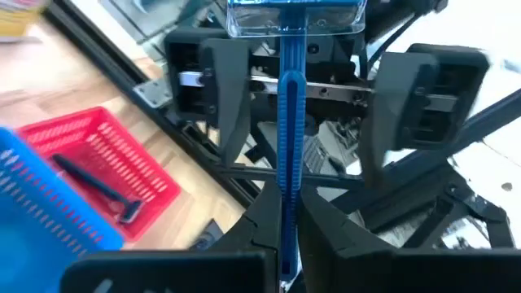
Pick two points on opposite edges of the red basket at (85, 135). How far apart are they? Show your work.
Real size ≈ 16.8 cm
Edges: (59, 118), (158, 216)
Size in the image = √((158 - 59)² + (216 - 118)²) = 139 px
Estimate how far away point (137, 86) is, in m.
0.544
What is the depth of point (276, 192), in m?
0.096
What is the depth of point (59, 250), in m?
0.272
